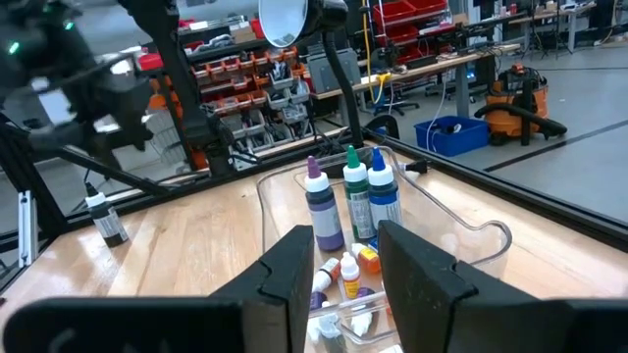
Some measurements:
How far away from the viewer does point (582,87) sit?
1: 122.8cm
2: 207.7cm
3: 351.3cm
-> 3
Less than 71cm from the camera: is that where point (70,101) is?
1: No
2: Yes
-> 2
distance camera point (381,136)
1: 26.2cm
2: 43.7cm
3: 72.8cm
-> 3
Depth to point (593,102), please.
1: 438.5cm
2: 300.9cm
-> 2
